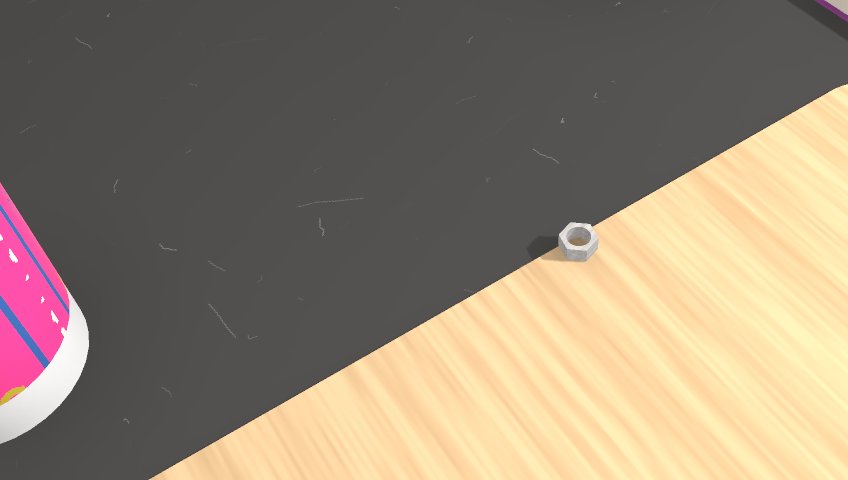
The picture puts the nut near 578,233 at a depth of 28.8cm.
Taking depth into account, point 48,374 and the nut near 578,233 are 14.9cm apart.
The actual distance between point 223,433 and point 39,280 is close to 6.1cm.
Point 429,179 sits deeper in the scene than point 223,433, by 4.8cm.
The z-distance from the camera to point 23,317 is 24.9cm.
Between point 23,317 and point 429,179, the distance is 12.4cm.
